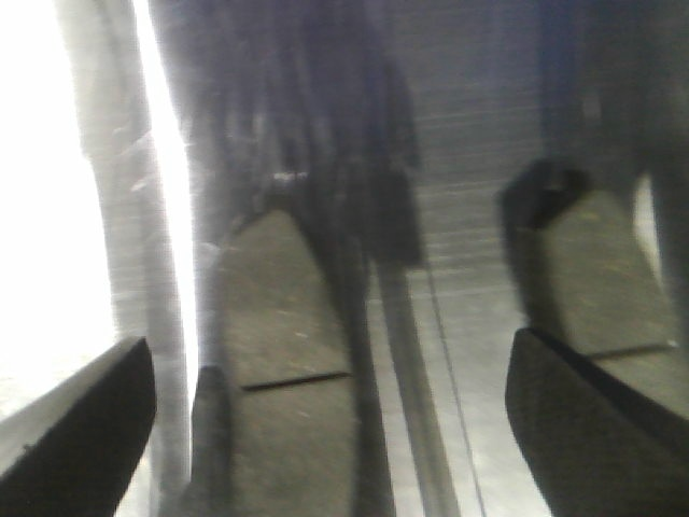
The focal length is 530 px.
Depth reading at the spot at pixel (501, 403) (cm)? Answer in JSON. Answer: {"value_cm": 15.6}
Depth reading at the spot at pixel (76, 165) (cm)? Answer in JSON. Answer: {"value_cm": 16.0}
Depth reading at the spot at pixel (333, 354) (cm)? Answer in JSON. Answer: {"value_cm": 15.1}
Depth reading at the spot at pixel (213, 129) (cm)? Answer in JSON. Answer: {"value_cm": 16.5}
